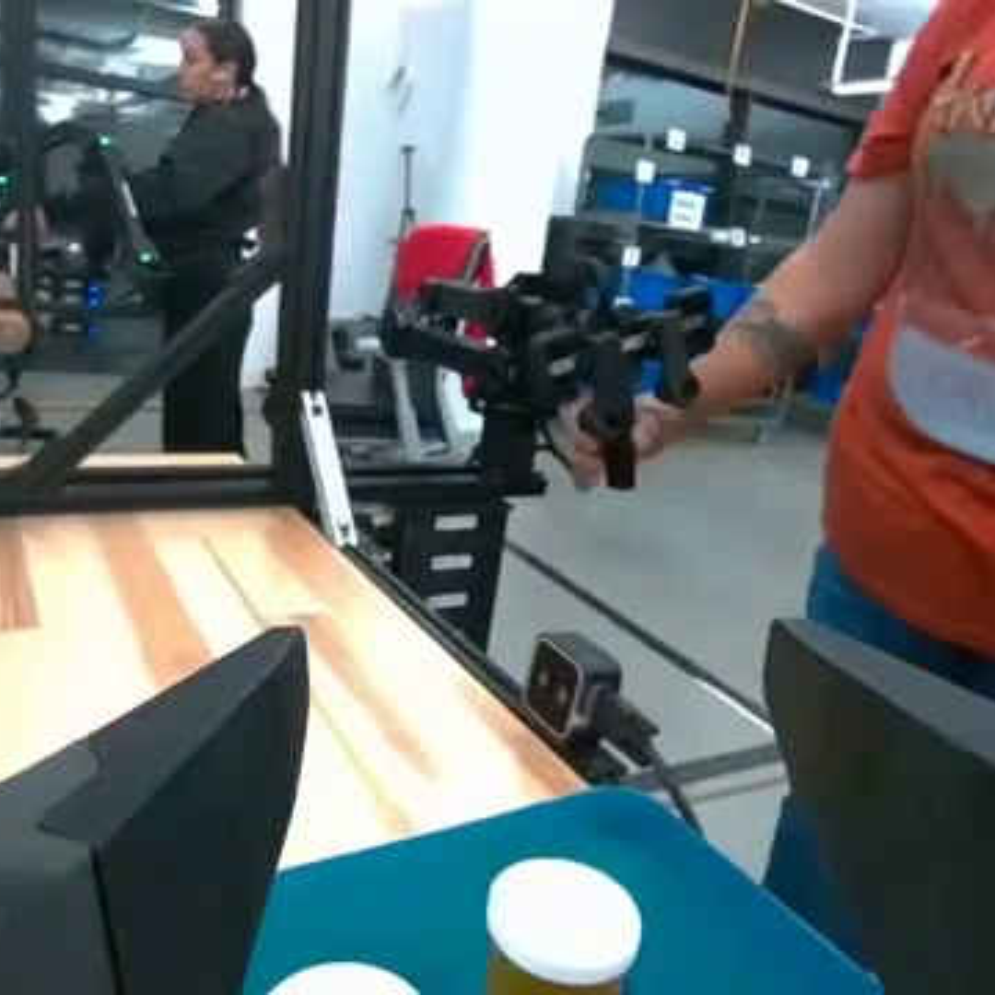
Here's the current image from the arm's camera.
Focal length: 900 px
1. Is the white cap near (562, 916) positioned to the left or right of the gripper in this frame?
right
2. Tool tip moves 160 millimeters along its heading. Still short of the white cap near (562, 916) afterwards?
no
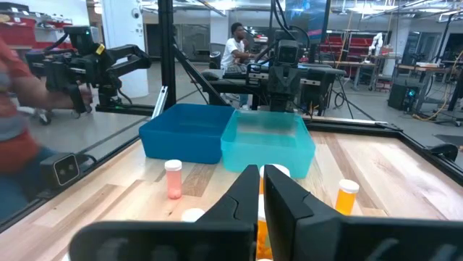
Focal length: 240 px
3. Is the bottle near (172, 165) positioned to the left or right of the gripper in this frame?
left
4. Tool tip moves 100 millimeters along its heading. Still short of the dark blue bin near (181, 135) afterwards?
yes
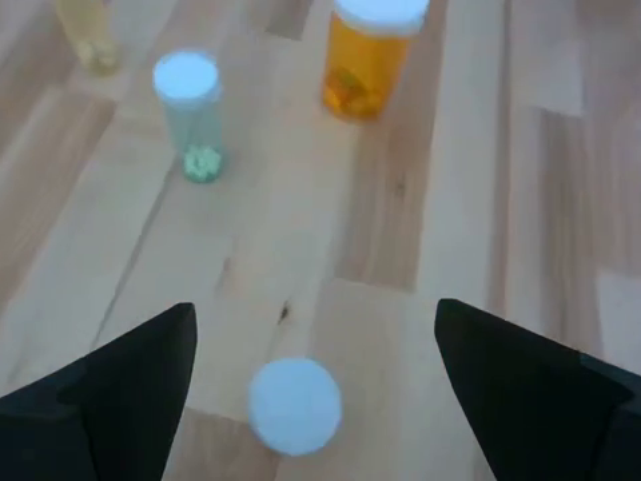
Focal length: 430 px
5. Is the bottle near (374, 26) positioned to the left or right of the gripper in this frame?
right
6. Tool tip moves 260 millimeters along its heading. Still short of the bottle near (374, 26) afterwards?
no
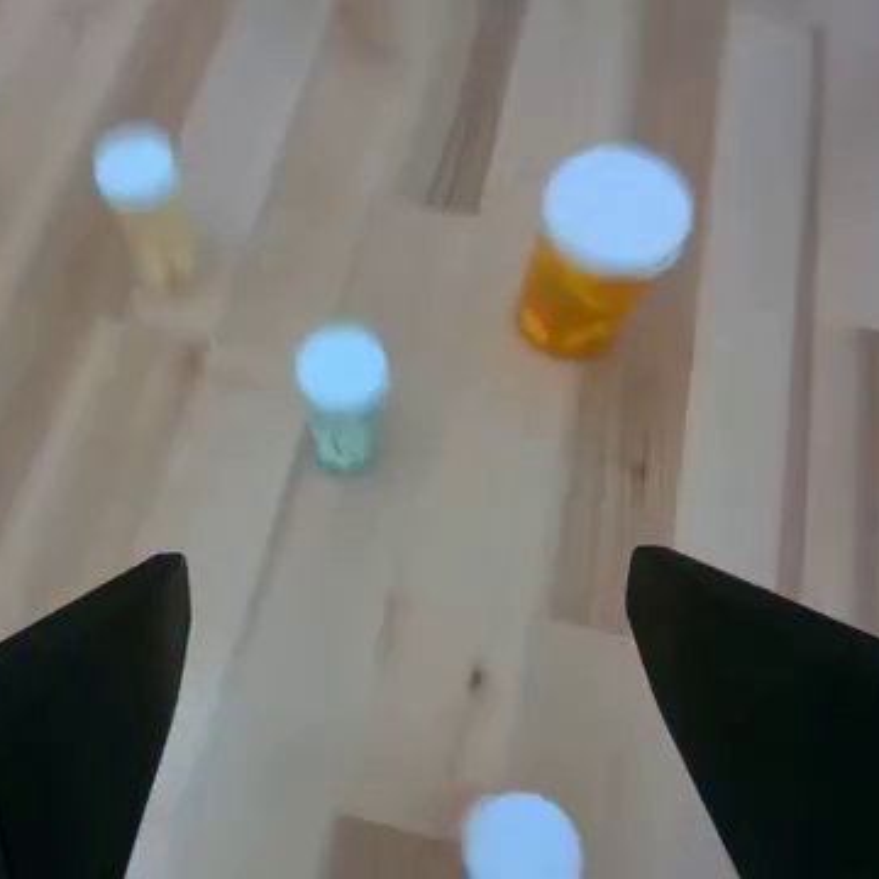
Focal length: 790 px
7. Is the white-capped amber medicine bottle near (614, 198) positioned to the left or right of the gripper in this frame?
right
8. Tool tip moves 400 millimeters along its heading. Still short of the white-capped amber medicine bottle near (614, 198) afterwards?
no
